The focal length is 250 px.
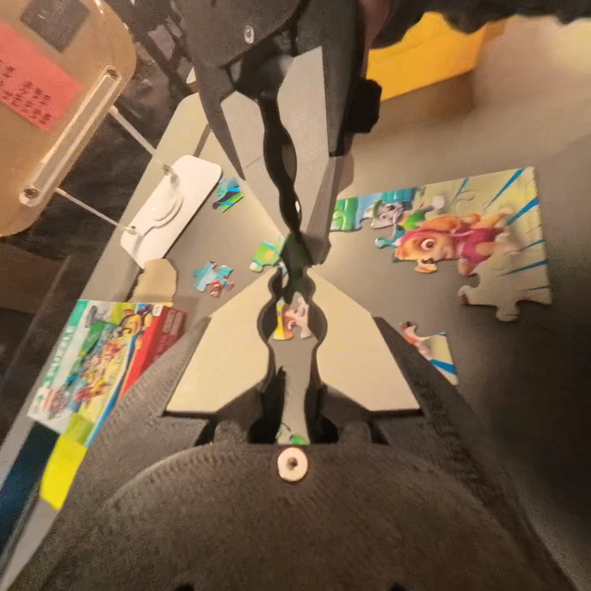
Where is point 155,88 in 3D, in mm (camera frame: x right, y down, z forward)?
(-1467, -2175, 2605)

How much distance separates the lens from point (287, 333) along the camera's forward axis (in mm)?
278

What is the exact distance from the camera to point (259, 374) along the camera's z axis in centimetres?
7.3

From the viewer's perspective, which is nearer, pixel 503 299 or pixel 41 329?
pixel 503 299

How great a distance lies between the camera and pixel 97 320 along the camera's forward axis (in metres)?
0.37

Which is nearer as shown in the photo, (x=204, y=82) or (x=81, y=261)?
(x=204, y=82)

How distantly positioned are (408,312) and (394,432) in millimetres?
193

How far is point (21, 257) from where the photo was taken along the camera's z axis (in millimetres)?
2011

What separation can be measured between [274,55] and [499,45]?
33.7 centimetres

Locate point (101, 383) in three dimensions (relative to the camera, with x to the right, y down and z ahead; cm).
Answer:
(-25.1, 11.5, 32.1)

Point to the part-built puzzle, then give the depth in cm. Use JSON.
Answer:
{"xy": [464, 230], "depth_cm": 23.5}

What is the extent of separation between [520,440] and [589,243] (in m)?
0.16

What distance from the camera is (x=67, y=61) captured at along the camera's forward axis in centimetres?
31.5

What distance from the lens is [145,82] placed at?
9.179 ft

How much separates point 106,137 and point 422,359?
4.02 metres

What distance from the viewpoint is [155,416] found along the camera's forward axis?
2.44 inches

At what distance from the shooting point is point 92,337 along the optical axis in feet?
1.20

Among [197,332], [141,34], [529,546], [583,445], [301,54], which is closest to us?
[529,546]
